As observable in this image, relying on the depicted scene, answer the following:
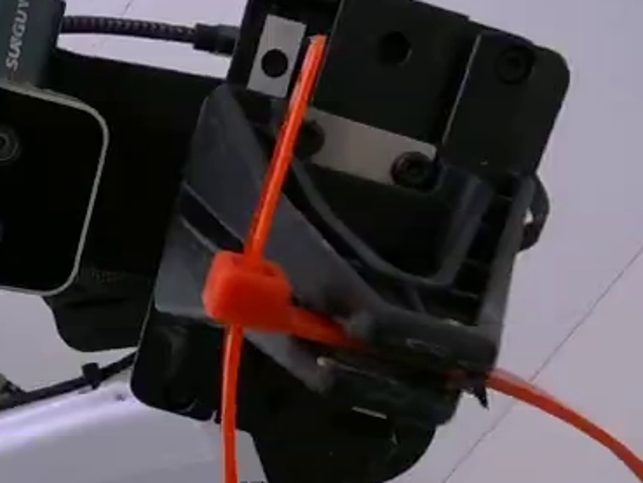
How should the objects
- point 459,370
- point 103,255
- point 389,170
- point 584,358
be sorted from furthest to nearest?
point 584,358 > point 103,255 > point 389,170 > point 459,370

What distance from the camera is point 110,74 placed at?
14.9cm

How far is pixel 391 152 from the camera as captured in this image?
0.133 meters

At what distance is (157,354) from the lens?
0.474 feet

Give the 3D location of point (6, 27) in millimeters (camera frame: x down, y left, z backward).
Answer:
(-43, 64, -133)

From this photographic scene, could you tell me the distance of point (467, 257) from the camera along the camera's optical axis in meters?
0.100

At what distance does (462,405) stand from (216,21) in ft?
1.644

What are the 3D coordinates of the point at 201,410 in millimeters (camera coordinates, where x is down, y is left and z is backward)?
(37, 27, -147)

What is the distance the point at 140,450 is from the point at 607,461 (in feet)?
1.683

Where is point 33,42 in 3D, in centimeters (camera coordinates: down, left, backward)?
(-4.1, 5.9, -13.6)

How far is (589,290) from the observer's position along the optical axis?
2.608 feet

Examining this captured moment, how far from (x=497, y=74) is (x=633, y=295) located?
0.685 meters

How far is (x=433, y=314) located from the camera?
7.9 cm

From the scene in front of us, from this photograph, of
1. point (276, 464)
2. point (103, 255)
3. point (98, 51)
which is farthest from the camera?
point (98, 51)

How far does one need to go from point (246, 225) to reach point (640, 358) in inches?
26.06

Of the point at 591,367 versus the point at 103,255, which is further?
the point at 591,367

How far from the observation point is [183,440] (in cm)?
23.2

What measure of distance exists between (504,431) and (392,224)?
709 mm

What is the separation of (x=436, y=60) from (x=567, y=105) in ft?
2.210

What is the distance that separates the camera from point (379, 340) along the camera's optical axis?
2.76 inches

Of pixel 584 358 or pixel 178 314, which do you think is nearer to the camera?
pixel 178 314

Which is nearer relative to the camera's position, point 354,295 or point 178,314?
point 354,295

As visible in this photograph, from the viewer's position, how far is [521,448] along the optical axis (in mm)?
730
